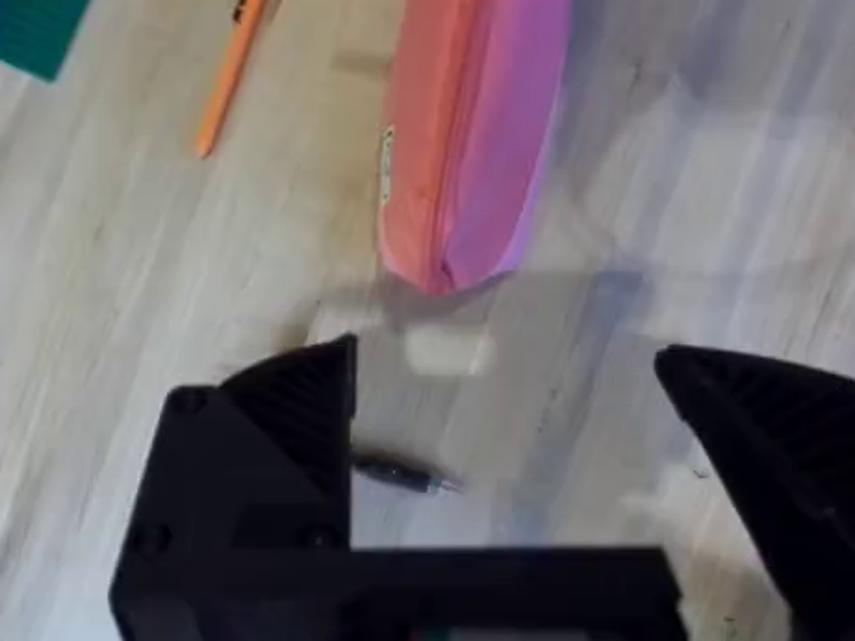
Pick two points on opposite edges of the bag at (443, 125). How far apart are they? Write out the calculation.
Real size: about 8.4 cm
Edge pixels: (385, 116), (548, 141)
Size in pixels = sqrt((548 - 385)^2 + (141 - 116)^2) = 165 px
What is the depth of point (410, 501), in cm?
37.4
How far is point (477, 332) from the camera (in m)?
0.37
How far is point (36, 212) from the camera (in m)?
0.42
